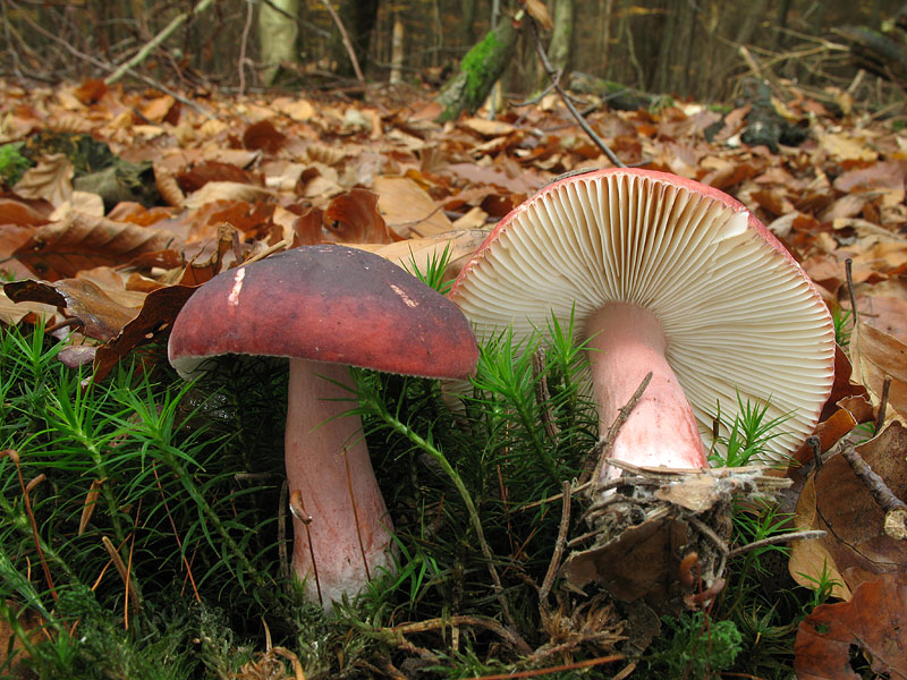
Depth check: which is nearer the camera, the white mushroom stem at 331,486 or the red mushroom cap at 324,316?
red mushroom cap
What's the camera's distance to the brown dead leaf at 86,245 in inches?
11.9
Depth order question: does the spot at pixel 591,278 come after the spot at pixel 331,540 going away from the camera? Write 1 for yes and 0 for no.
1
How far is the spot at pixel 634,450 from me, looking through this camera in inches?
7.5
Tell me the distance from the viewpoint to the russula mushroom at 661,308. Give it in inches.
9.2
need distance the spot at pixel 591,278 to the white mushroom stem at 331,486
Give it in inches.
3.5
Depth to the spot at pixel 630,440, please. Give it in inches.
7.6
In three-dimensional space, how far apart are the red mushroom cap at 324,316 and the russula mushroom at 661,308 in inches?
4.3
